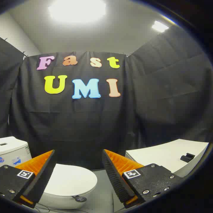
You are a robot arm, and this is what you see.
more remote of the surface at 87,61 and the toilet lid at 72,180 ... The surface at 87,61
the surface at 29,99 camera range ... 93.6 centimeters
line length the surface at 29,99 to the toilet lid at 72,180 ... 114.1 centimeters
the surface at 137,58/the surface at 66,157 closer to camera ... The surface at 66,157
